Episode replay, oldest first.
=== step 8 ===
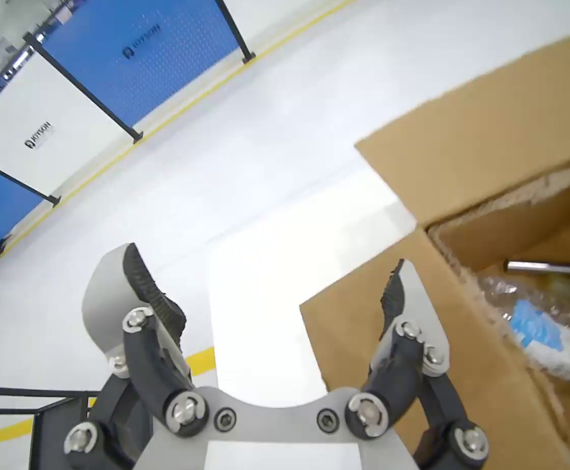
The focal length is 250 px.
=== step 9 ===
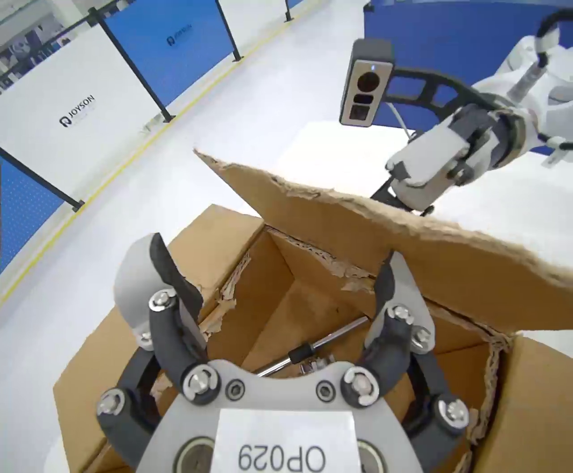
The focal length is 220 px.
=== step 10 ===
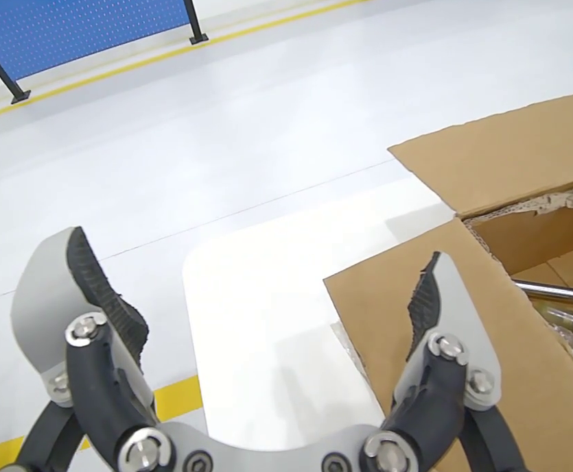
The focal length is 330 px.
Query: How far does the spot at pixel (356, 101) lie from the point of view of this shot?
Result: 1.78 m.
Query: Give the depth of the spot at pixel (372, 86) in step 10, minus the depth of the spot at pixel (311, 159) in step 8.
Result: 0.46 m.
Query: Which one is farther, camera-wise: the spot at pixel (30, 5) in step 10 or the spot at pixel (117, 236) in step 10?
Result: The spot at pixel (30, 5) in step 10.
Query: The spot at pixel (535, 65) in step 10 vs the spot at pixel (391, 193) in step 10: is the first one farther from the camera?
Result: Yep.
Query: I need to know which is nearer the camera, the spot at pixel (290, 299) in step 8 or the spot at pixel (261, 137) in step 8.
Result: The spot at pixel (290, 299) in step 8.
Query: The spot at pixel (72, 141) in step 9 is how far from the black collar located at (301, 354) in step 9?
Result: 2.82 m.
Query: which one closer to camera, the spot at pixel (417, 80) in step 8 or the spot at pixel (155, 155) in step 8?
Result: The spot at pixel (417, 80) in step 8.
